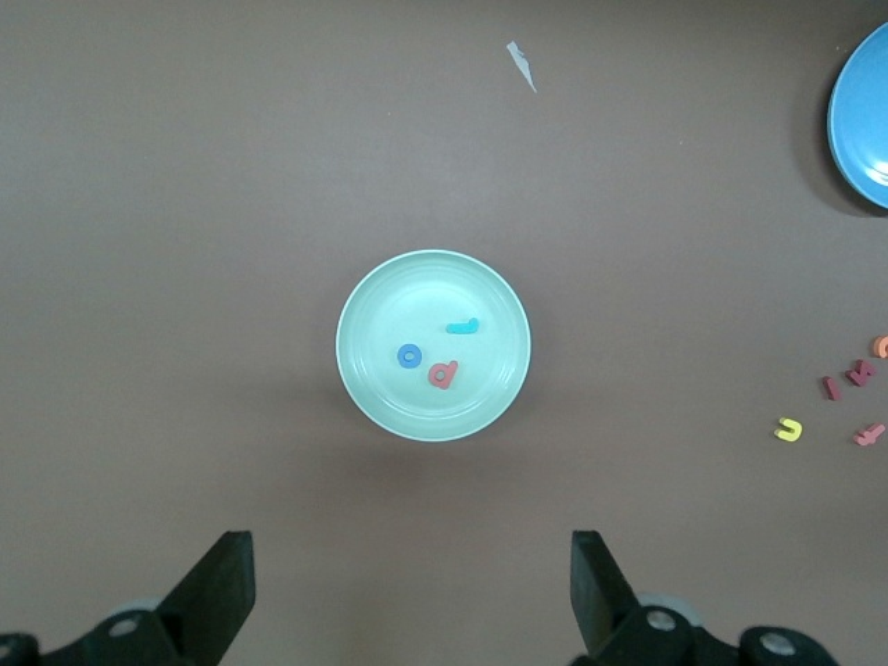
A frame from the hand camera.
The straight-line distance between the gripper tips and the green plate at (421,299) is 41.2 cm.
